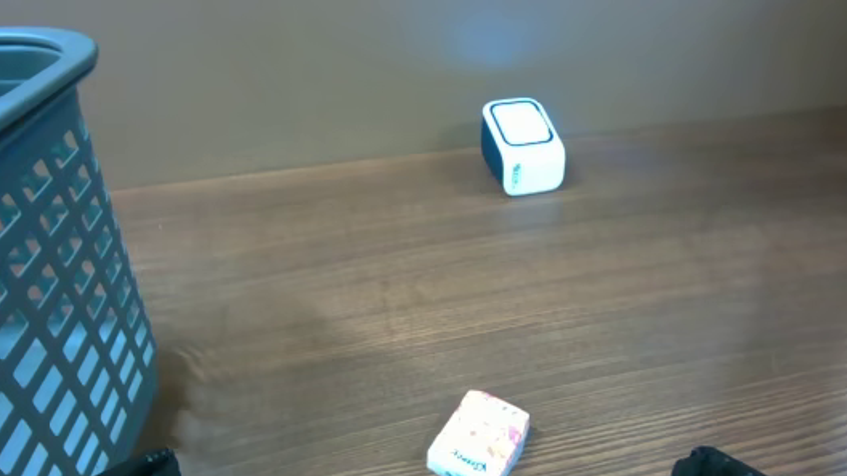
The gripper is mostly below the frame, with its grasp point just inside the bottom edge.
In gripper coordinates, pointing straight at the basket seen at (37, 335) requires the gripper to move down.
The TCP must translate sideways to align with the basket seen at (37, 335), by 21.4 centimeters to the left.
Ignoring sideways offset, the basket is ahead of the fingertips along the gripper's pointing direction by 16.6 centimeters.
